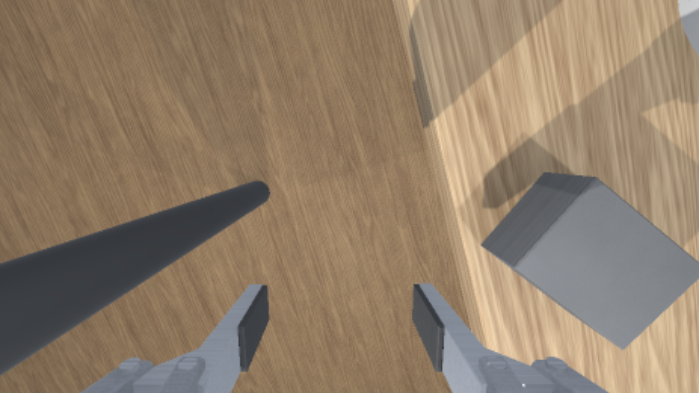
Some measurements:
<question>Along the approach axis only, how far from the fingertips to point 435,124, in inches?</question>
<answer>2.0 inches.</answer>
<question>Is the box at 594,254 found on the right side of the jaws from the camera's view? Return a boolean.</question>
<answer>True</answer>
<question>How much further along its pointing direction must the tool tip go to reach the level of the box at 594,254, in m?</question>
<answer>The box at 594,254 is 0.013 meters ahead.</answer>
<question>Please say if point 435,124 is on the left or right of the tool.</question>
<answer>I'd say right.</answer>
